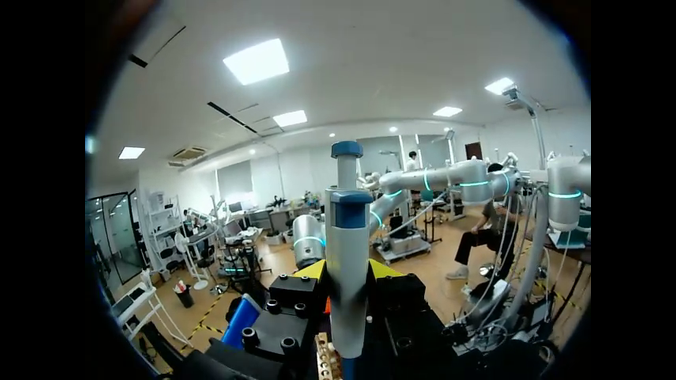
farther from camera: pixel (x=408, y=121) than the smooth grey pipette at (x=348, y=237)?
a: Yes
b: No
a: Yes
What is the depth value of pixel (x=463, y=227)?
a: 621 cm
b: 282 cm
b: 282 cm
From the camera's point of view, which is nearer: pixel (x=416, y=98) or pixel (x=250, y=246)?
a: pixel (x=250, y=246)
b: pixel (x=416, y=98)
a: pixel (x=250, y=246)
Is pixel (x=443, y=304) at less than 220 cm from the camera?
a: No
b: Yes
b: Yes
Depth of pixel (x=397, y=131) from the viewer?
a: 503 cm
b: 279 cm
a: 503 cm
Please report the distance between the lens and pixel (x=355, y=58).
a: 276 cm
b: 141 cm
b: 141 cm
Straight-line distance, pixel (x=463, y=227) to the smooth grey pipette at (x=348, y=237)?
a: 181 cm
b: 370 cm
b: 370 cm
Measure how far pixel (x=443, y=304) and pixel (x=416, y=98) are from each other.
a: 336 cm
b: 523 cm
a: 336 cm
